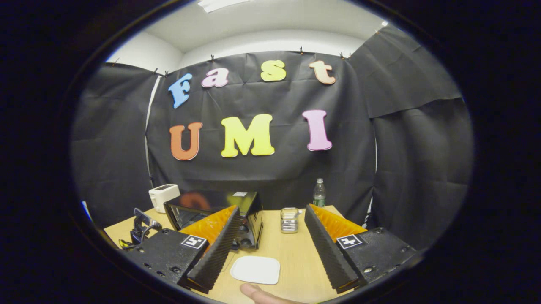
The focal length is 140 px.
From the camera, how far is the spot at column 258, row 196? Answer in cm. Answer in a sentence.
From the viewpoint of this photo, the spot at column 258, row 196 is 53.8 cm away.
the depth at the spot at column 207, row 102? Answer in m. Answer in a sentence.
The camera is separated from the spot at column 207, row 102 by 0.925 m.
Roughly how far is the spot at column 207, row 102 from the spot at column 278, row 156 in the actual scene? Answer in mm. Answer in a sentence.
The estimated distance from the spot at column 278, row 156 to the spot at column 207, row 102 is 739 mm.
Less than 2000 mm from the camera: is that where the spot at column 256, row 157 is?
yes
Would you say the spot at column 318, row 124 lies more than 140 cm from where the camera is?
no
